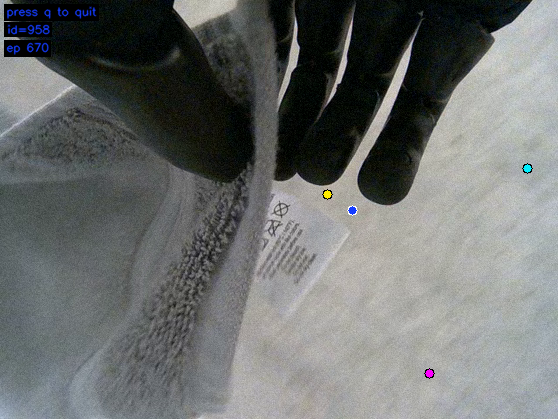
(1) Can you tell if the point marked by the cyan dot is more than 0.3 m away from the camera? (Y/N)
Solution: Y.
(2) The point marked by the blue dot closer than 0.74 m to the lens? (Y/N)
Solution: Y.
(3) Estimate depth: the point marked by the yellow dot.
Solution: Approx. 0.548 m.
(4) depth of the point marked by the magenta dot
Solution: Approx. 0.505 m.
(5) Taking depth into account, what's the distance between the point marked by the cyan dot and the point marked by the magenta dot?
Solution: Approx. 0.337 m.
